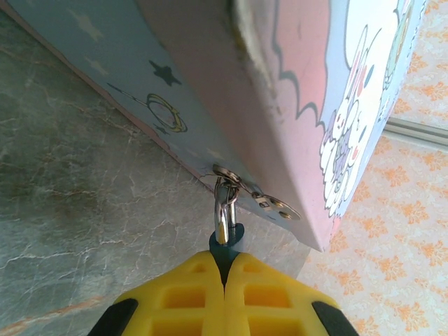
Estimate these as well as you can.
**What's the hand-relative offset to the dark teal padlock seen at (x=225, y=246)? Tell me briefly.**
About 0.0 inches right, 0.3 inches up and 0.1 inches forward.

